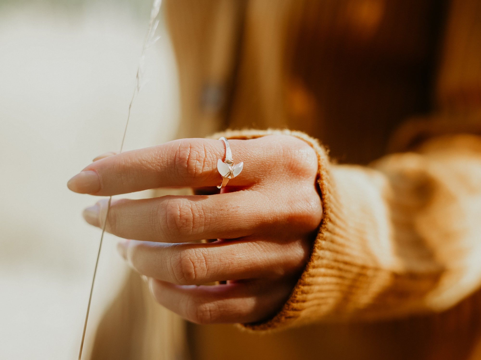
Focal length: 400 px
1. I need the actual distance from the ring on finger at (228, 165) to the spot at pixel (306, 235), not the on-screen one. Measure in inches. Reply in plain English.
The distance separating the ring on finger at (228, 165) and the spot at pixel (306, 235) is roughly 2.2 inches.
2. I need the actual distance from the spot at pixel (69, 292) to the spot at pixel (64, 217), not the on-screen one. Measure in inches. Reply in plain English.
The distance separating the spot at pixel (69, 292) and the spot at pixel (64, 217) is roughly 1.4 inches.
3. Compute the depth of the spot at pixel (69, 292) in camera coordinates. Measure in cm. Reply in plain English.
The spot at pixel (69, 292) has a depth from the camera of 18.3 centimetres.
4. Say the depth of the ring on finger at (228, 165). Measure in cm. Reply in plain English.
In this image, the depth of the ring on finger at (228, 165) is roughly 15.4 centimetres.
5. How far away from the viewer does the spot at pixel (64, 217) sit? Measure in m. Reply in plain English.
In camera coordinates, the spot at pixel (64, 217) has a depth of 0.191 metres.
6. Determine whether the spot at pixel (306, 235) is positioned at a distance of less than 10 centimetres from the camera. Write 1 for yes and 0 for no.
0
